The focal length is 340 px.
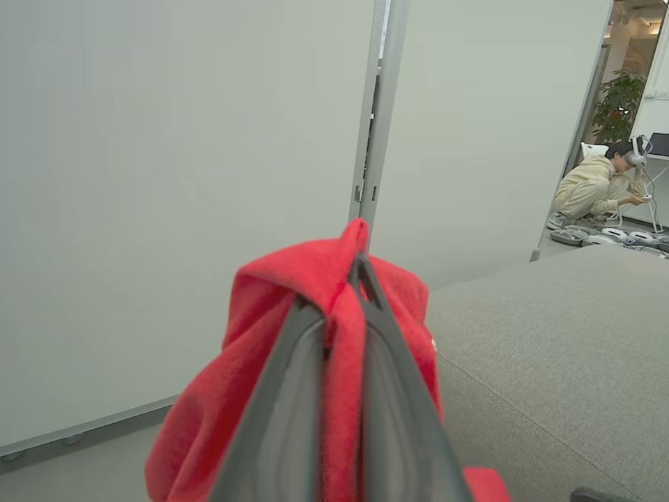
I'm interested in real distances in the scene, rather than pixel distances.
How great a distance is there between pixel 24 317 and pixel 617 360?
2.841 ft

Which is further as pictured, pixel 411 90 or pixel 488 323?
pixel 411 90

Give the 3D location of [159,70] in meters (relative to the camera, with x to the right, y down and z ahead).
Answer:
(-0.251, -0.261, 0.472)

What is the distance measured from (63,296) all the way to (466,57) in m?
0.96

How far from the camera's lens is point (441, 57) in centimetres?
76.2

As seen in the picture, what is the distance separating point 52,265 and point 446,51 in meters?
0.88

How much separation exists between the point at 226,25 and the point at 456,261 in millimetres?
911

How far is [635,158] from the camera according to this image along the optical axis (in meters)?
2.85

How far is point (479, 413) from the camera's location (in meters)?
0.44

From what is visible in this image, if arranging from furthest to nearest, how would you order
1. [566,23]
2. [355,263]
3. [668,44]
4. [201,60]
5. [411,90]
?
[668,44] > [566,23] > [411,90] > [201,60] > [355,263]

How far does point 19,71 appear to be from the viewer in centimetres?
38.6

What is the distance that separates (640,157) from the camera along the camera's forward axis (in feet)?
9.31

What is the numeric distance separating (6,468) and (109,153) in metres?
0.59

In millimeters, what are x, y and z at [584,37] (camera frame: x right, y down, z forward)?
(824, -703, 1059)

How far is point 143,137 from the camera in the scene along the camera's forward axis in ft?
1.62

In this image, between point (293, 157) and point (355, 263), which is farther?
point (293, 157)

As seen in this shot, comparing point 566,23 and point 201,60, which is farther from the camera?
point 566,23

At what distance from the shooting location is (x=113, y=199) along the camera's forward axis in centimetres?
50.3

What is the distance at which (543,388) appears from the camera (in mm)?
430

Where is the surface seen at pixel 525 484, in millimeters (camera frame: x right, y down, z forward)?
(217, 265, 383)

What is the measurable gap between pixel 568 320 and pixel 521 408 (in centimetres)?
22.8

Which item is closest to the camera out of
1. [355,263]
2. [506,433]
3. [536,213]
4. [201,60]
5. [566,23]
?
[355,263]

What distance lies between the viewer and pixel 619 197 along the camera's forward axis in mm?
3046
